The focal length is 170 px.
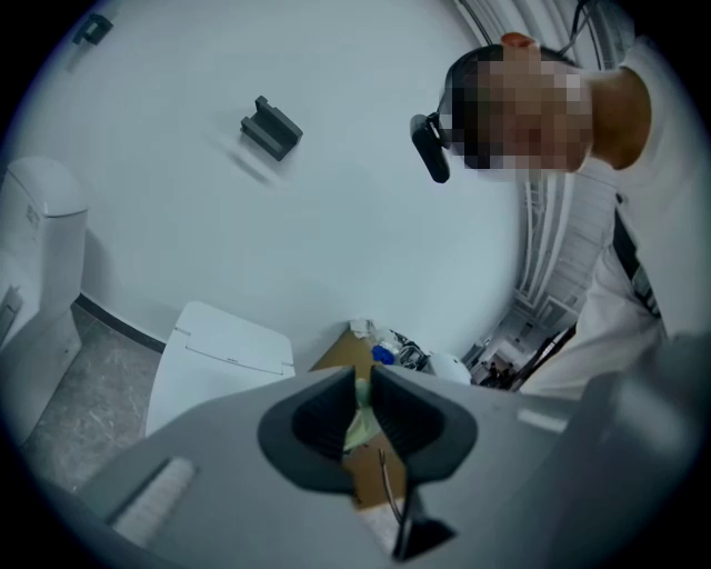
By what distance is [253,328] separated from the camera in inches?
21.57

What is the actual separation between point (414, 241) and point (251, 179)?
785mm

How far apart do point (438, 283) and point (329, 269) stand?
2.735ft

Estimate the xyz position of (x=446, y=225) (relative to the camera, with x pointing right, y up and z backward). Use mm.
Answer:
(525, 360, -913)

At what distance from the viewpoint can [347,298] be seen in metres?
0.843

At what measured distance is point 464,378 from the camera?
2.138 feet

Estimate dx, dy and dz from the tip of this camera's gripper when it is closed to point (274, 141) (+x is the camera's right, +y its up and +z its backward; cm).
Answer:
(-24.5, 45.8, -24.8)

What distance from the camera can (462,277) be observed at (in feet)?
4.239

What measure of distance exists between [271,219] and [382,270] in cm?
56.5

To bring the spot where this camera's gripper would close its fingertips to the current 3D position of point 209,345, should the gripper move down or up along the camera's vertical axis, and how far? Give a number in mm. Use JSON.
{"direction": "down", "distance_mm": 118}

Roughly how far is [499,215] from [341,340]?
1672mm

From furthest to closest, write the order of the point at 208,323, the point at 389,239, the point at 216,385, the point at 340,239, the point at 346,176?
the point at 389,239 → the point at 340,239 → the point at 346,176 → the point at 208,323 → the point at 216,385

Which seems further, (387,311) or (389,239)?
(387,311)

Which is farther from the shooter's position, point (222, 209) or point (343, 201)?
point (343, 201)

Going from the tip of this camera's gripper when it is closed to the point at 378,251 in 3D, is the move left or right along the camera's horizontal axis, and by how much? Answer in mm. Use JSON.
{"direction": "right", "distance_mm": 85}

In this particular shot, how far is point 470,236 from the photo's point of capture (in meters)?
1.082

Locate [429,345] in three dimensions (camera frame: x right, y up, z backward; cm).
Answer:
(74.7, -64.3, -164.2)

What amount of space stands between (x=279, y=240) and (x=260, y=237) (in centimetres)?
6.9

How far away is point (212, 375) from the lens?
31.3 centimetres

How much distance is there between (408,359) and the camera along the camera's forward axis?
75.6 cm

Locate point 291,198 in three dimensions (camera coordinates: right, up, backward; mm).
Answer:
(-234, 301, -522)

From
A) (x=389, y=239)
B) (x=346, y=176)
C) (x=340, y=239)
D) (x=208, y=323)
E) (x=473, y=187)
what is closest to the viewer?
(x=208, y=323)

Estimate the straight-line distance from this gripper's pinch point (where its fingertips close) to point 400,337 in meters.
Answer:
1.042

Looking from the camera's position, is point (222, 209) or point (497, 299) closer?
point (222, 209)

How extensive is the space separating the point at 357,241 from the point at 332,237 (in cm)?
11.4

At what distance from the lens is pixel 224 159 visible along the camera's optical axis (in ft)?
1.195

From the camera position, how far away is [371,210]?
2.214 feet
